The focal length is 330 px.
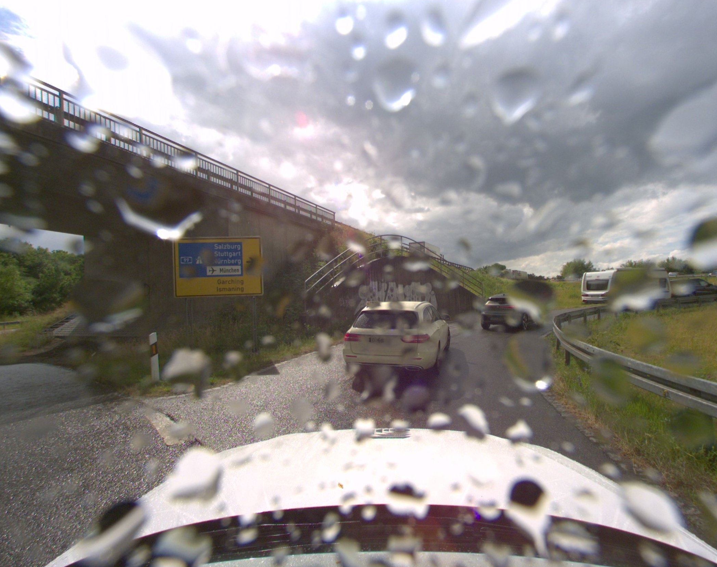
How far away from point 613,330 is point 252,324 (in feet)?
44.9

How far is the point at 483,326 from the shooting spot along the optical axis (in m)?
13.4

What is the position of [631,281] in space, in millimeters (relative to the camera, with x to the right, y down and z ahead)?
(17470, -139, 20148)

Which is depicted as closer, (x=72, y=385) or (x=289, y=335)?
(x=72, y=385)

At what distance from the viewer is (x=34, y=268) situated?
60.9 meters

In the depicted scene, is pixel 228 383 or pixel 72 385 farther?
pixel 72 385

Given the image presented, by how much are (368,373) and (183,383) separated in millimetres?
3603

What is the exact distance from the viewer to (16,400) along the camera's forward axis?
6.04 meters

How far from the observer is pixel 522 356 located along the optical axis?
8044 millimetres

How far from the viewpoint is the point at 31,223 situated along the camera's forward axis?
16054mm

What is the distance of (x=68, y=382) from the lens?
7.67 metres

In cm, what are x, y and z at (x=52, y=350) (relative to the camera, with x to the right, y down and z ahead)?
(-1434, 314, 1641)

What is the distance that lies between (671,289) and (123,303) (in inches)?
1339

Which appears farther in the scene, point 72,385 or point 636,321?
point 636,321

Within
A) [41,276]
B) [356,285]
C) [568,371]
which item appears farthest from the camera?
[41,276]

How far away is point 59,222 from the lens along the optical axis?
617 inches

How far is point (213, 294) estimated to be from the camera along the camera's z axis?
10.3m

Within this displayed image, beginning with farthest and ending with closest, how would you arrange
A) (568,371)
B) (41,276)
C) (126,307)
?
1. (41,276)
2. (126,307)
3. (568,371)

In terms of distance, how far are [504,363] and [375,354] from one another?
11.3 feet

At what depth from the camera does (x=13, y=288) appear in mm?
42885

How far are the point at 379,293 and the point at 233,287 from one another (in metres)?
8.66

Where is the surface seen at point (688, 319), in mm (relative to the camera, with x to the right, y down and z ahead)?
(14794, 1562, 13869)

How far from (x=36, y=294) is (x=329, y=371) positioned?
6375 centimetres
